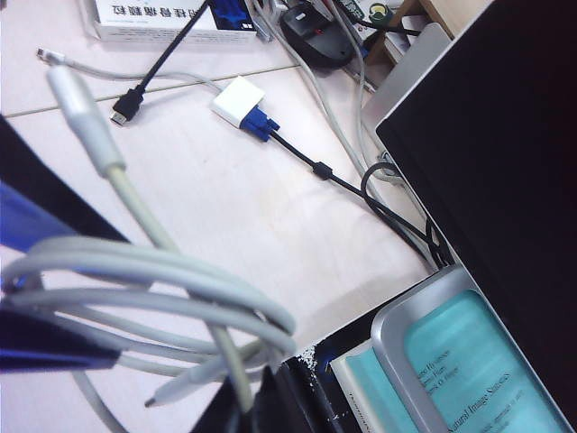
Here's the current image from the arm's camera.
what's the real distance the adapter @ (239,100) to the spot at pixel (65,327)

0.430 meters

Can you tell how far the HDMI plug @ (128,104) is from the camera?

0.430 meters

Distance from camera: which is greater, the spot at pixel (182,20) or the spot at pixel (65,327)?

The spot at pixel (182,20)

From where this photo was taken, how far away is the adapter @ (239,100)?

0.485 meters

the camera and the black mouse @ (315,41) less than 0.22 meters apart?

No

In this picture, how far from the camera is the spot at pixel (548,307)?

0.241 meters

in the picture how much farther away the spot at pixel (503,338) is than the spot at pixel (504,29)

0.160 meters

